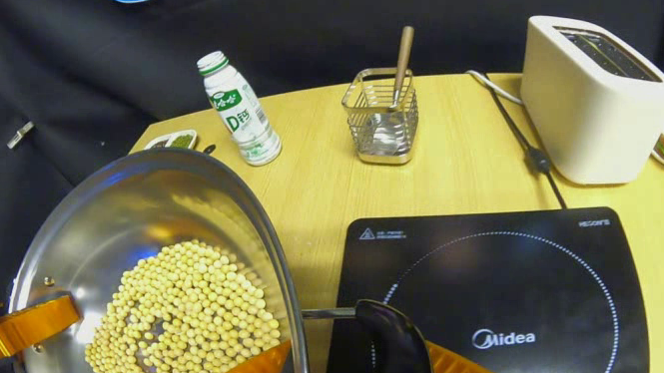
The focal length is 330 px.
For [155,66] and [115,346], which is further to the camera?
[155,66]

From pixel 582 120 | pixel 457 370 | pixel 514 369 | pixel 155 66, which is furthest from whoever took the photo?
pixel 155 66

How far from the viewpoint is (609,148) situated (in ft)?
0.787

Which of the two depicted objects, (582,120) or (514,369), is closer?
(514,369)

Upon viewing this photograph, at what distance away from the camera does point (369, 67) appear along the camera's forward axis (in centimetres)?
66.3

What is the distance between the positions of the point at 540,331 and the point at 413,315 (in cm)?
10.2

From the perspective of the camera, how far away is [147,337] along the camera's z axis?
0.187m

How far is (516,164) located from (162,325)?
1.380 ft

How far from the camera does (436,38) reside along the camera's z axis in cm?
58.4

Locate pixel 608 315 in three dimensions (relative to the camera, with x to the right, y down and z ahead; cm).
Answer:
(21.7, 11.2, 16.2)

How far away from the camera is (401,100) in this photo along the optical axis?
1.117ft

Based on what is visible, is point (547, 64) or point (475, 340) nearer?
point (475, 340)

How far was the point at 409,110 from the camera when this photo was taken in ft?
1.220

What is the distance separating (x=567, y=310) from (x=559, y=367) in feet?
0.171

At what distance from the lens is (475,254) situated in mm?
242

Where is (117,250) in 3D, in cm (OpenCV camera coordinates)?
(-17.9, 5.7, 21.9)

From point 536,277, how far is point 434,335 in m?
0.098

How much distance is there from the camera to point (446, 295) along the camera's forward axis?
0.225 meters

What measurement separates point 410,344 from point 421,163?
32.2cm

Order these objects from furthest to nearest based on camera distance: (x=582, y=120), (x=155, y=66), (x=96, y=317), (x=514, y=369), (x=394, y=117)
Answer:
(x=155, y=66), (x=394, y=117), (x=582, y=120), (x=96, y=317), (x=514, y=369)

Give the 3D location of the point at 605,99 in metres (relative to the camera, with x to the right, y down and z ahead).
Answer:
(0.249, -0.098, 0.206)

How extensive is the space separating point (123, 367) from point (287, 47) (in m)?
0.688

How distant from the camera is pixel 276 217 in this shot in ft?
1.328
